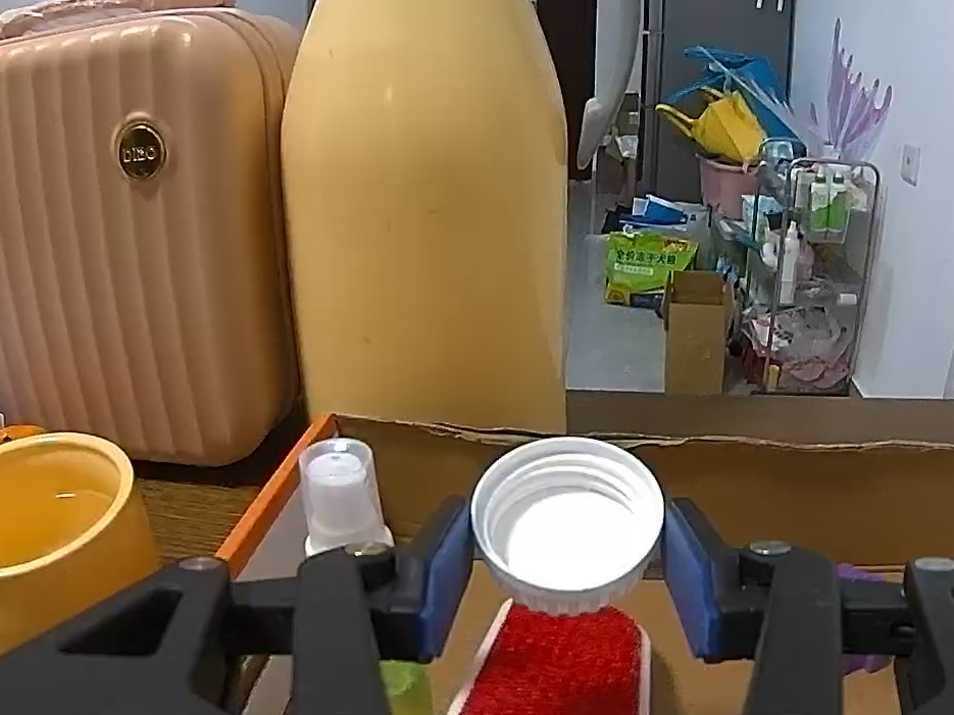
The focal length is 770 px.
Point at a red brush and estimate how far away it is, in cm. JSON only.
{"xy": [542, 668], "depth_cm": 20.7}
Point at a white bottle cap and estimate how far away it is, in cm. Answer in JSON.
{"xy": [338, 470], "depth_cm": 16.3}
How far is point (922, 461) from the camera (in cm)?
29.3
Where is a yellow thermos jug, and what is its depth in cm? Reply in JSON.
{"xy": [422, 111], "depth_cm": 30.3}
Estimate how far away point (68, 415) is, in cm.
34.4
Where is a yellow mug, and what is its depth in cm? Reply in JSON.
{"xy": [38, 525], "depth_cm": 25.4}
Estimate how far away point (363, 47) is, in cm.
29.7
